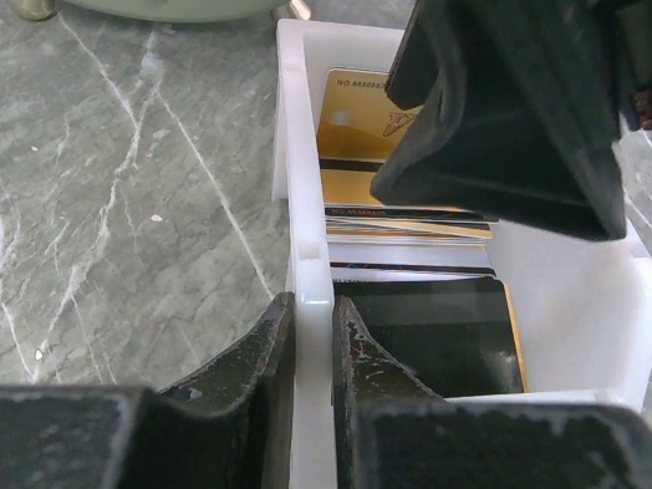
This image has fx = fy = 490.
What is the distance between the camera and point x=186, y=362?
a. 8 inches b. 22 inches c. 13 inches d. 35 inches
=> a
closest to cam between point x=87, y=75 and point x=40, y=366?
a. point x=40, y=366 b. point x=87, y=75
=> a
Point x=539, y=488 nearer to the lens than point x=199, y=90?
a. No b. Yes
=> b
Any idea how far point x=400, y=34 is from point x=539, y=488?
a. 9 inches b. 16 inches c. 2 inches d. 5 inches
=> a
